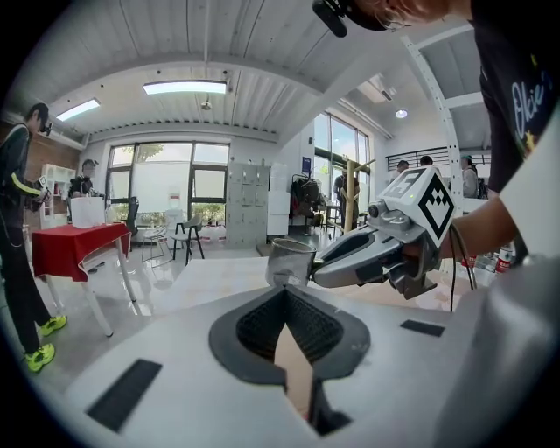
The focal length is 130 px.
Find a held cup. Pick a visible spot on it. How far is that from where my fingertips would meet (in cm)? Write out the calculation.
Where the fingertips would meet: pixel (291, 281), depth: about 11.0 cm
Held cup: pixel (288, 262), depth: about 13.6 cm
Forward = object depth - fingertip depth = 13.6 - 11.0 = 2.6 cm
Right of the fingertips: about -0.2 cm
Down from the fingertips: about -0.9 cm
Total distance = sqrt(forward^2 + right^2 + down^2) = sqrt(2.6^2 + (-0.2)^2 + (-0.9)^2) = 2.8 cm
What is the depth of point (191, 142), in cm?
271.4
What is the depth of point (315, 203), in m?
3.665
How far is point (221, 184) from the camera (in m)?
3.214
